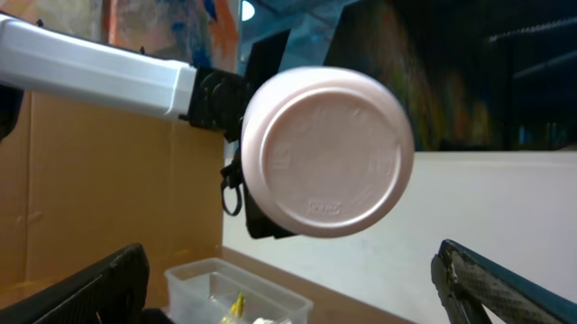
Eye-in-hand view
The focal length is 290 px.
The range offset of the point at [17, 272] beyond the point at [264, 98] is 67.1 cm.
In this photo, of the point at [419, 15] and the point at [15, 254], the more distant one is the point at [419, 15].
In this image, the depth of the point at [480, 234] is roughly 57.2 cm.
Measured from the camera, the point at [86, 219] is 87.3 cm away.
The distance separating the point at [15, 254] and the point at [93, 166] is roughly 28.9 cm.
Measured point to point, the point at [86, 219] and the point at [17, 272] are 19.2 cm apart.
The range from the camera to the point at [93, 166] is 88.3 cm.
